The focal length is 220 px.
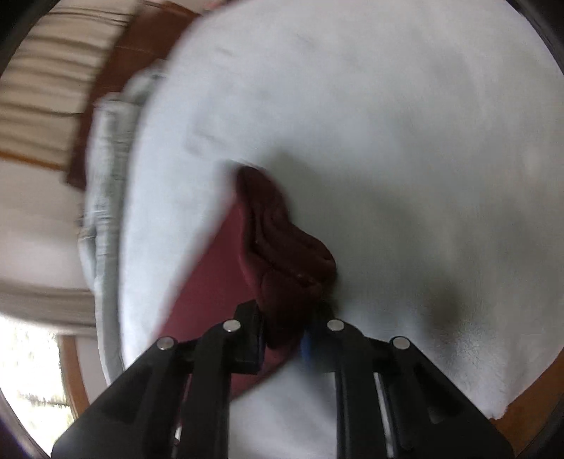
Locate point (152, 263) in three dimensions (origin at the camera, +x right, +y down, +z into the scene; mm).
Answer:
(-282, 66, 398)

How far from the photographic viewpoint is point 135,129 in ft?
3.00

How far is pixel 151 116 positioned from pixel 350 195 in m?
1.03

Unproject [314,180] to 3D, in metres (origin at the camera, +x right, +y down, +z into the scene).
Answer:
(0.021, -0.037, 0.151)

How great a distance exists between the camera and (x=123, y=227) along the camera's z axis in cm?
74.9

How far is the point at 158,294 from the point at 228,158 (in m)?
0.29

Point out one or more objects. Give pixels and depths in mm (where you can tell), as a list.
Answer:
- pants [282, 239]
- duvet [106, 176]: 794 mm

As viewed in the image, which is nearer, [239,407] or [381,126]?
[381,126]

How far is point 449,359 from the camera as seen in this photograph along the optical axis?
0.08m

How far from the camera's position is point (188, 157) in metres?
0.33

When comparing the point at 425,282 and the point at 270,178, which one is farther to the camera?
the point at 270,178

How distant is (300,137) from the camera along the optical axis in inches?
6.53

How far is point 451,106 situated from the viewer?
0.292 ft

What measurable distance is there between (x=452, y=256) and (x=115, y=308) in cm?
112.0

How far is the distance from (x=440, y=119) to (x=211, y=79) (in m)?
0.42

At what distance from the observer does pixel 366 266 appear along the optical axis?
0.393ft

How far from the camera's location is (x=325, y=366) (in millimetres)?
72

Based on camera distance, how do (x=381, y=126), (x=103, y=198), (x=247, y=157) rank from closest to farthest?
(x=381, y=126) → (x=247, y=157) → (x=103, y=198)
